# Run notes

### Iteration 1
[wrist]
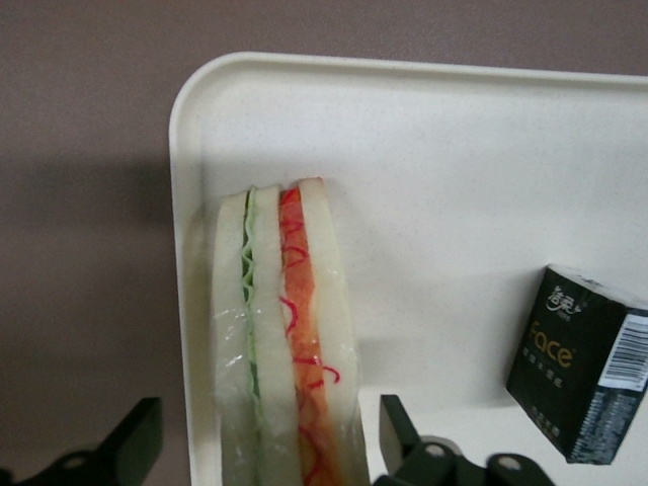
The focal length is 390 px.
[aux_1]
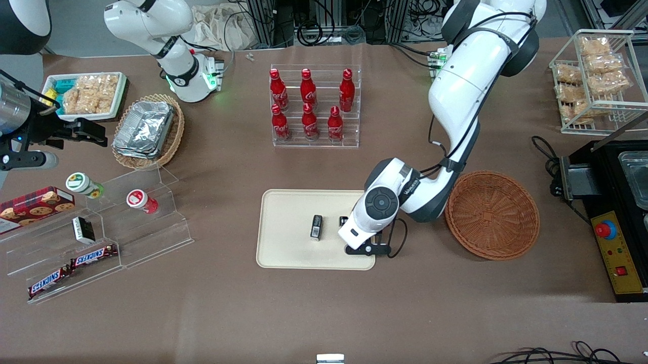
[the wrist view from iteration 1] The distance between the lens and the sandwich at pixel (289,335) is 0.136 meters.

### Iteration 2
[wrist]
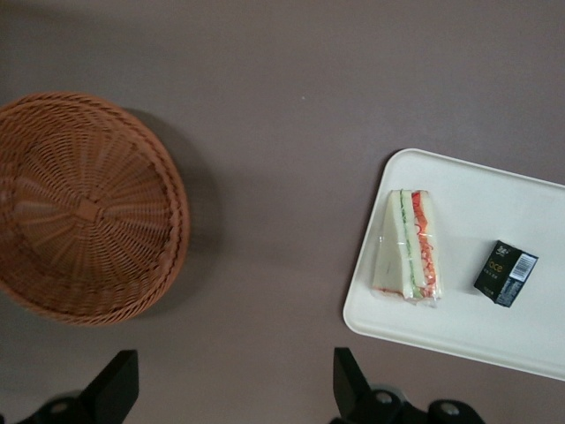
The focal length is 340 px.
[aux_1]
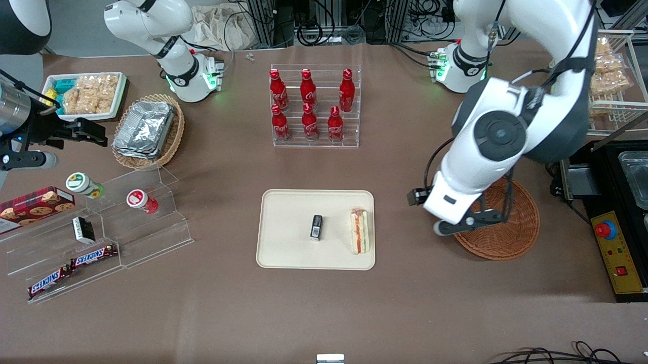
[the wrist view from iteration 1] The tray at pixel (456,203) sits 0.189 meters from the camera.
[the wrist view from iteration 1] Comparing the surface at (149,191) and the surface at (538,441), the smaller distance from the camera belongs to the surface at (149,191).
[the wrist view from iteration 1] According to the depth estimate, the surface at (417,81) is 0.174 meters from the camera.
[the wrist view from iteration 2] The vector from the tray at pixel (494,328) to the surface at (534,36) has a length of 0.385 meters.
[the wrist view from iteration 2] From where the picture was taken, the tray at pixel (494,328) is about 0.487 meters away.
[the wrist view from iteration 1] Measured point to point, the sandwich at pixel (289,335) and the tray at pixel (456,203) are 0.106 meters apart.
